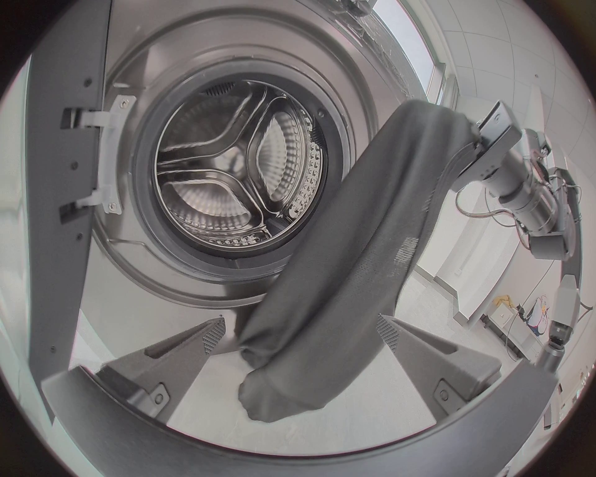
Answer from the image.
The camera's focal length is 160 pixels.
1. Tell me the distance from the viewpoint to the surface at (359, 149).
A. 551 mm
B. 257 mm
B
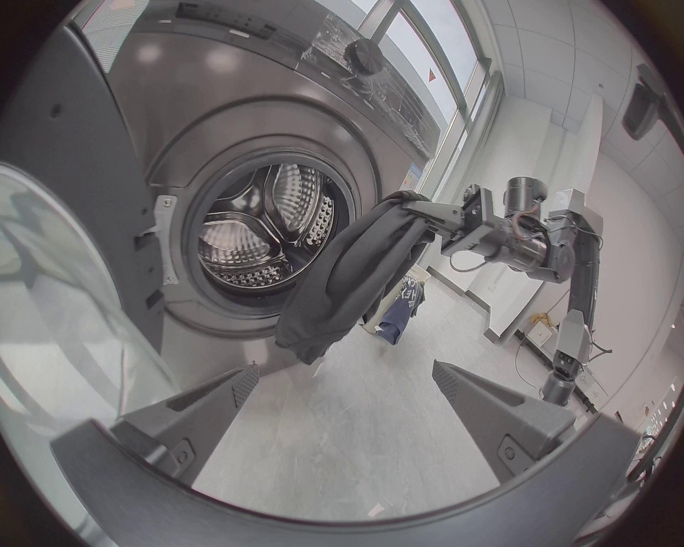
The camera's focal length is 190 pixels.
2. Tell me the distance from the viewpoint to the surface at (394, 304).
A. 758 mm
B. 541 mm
A
